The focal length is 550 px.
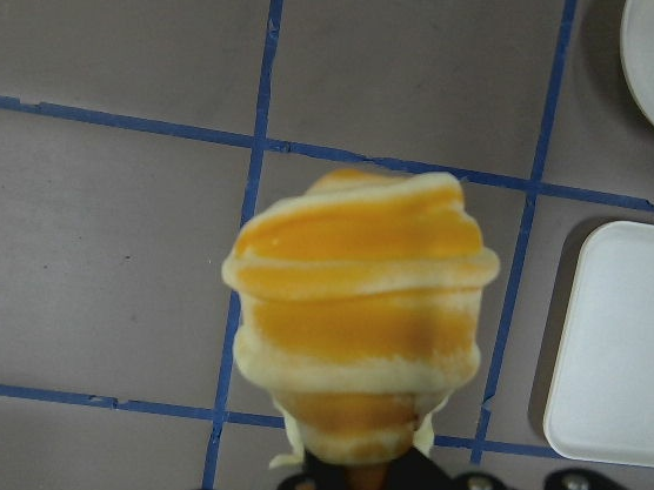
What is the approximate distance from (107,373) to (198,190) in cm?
17.5

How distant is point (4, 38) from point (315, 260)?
0.413m

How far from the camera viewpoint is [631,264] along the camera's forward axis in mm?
492

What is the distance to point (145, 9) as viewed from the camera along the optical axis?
0.422 m

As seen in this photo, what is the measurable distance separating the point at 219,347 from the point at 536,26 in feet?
1.237

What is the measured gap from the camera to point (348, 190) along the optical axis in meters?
0.133

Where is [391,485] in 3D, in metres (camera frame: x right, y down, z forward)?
(0.014, 0.051, 0.117)

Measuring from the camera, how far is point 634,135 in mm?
476

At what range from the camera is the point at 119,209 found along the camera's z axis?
44.3 centimetres

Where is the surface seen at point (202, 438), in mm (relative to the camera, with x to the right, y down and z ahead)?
(-110, 171, 480)

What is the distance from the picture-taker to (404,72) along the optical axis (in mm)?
449

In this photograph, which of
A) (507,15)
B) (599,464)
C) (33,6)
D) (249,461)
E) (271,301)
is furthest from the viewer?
(599,464)

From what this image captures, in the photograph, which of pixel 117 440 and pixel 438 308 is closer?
pixel 438 308

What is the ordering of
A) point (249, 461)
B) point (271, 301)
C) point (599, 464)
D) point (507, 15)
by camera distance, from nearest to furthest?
1. point (271, 301)
2. point (507, 15)
3. point (249, 461)
4. point (599, 464)

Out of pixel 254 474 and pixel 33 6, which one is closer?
pixel 33 6

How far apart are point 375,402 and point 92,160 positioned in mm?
382

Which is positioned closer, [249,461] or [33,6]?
[33,6]

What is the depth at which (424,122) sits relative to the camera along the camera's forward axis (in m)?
0.457

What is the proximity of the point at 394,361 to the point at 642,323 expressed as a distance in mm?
463

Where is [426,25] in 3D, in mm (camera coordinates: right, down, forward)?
(80, -178, 445)

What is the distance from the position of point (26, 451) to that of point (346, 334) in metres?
0.460

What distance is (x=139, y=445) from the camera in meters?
0.475

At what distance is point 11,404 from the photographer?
45.9cm
